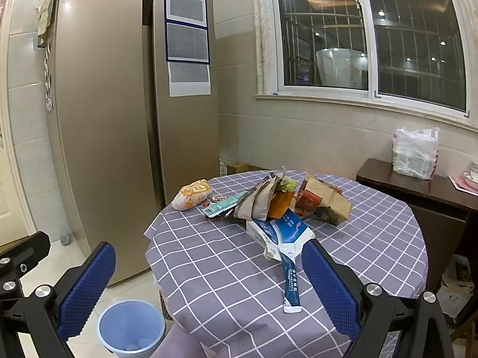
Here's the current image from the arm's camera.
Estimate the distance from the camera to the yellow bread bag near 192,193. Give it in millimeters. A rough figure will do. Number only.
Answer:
471
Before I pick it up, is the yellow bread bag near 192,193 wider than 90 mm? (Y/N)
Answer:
N
